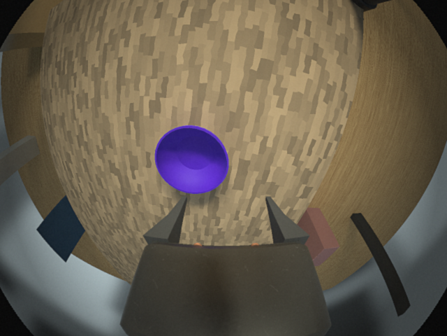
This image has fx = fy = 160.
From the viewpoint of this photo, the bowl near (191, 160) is 27.3 cm away.
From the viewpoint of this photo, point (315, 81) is 19.9 cm away.
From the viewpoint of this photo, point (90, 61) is 17.4 cm away.
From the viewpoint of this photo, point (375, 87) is 70.4 cm away.
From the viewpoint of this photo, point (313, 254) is 97.9 cm away.
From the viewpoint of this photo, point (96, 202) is 35.3 cm away.
